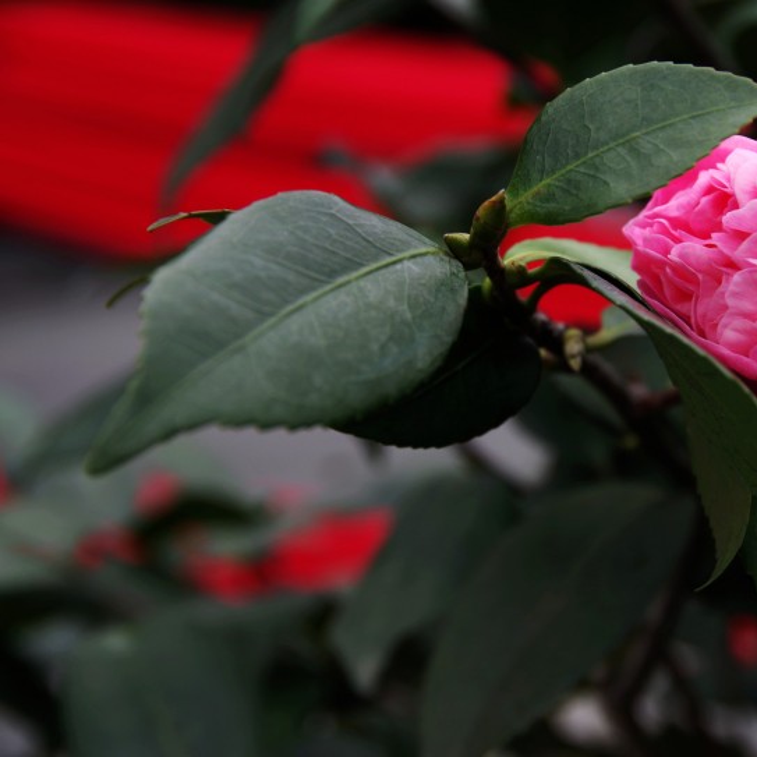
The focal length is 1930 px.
The distance from the camera to the green leaf near 286,324 is 14in.
